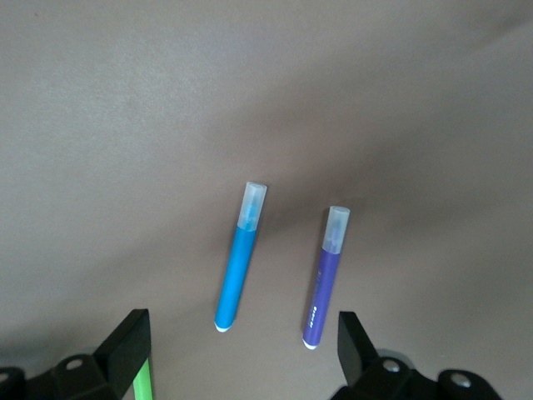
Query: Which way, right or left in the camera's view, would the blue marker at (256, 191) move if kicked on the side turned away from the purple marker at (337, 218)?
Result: Right
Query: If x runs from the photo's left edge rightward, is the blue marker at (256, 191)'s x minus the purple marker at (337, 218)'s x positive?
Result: No
